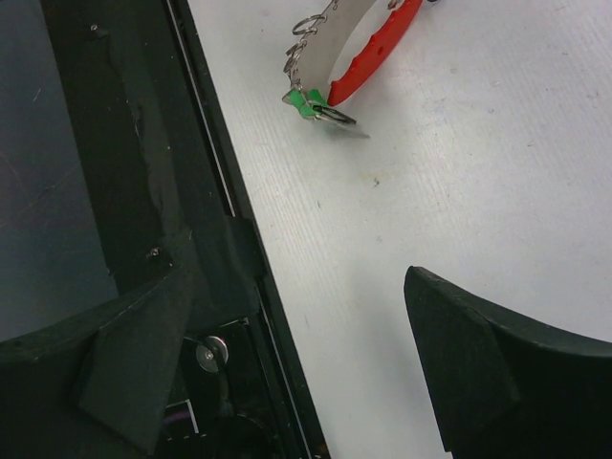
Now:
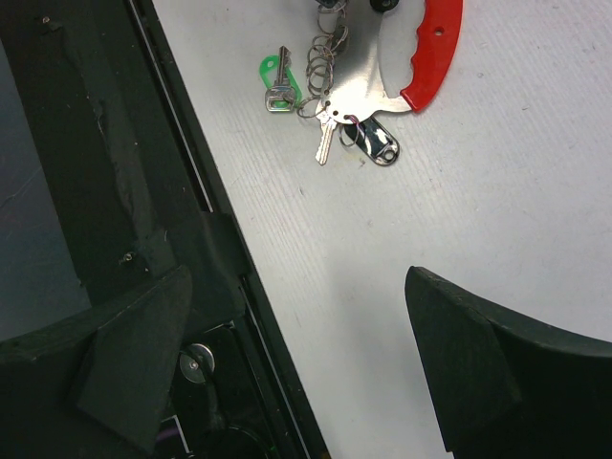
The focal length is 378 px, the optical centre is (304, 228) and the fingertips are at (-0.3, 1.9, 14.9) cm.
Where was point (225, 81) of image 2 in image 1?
[255, 97]
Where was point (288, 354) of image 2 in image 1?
[295, 351]
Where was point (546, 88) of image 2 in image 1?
[551, 128]
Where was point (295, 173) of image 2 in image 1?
[314, 187]
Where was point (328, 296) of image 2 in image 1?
[337, 302]
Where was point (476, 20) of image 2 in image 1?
[491, 60]
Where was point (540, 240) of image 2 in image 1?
[535, 266]
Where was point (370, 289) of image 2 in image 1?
[375, 298]
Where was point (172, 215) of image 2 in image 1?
[198, 217]
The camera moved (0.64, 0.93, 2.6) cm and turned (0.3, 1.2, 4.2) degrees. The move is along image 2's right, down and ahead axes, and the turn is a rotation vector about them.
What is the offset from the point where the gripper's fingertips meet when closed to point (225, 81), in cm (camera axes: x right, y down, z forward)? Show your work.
Match in image 1: (255, 97)
Lens distortion: small
Without the rotation = (255, 97) rotated by (-0.3, -1.2, -4.2) degrees = (238, 103)
Parallax in y = 103 - 81 = 22 px
Pixels from centre = 103 - 228 = -125 px
Depth = (focal length * move down - pixels from centre * move ahead) / parallax = (378 * 0.93 - (-125) * 2.6) / 22 = (351.54 - (-325)) / 22 = 676.54 / 22 = 30.8 cm
Right of the camera = (x - centre x) * depth / focal length = (225 - 304) * 30.8 / 378 = -6.4 cm
Down from the camera = (y - centre y) * depth / focal length = (81 - 228) * 30.8 / 378 = -12.0 cm
Offset = (right, down, depth) - fingertips = (-6.4, -12.0, 30.8) - (-0.3, 1.9, 14.9) = (-6.1, -13.9, 15.9) cm
If I closed now, would that point be between the fingertips? no
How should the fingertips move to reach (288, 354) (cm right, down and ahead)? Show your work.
Match in image 1: (295, 351)
Lens distortion: small
Without the rotation = (295, 351) rotated by (-0.3, -1.2, -4.2) degrees = (296, 354)
Parallax in x = 296 - 288 = 8 px, too small to triangulate
Depth: about 28.5 cm
Right of the camera = (x - centre x) * depth / focal length = (288 - 304) * 28.5 / 378 = -1.2 cm
Down from the camera = (y - centre y) * depth / focal length = (354 - 228) * 28.5 / 378 = 9.5 cm
Offset = (right, down, depth) - fingertips = (-1.2, 9.5, 28.5) - (-0.3, 1.9, 14.9) = (-0.9, 7.6, 13.6) cm
If I closed now, would that point be between the fingertips? no
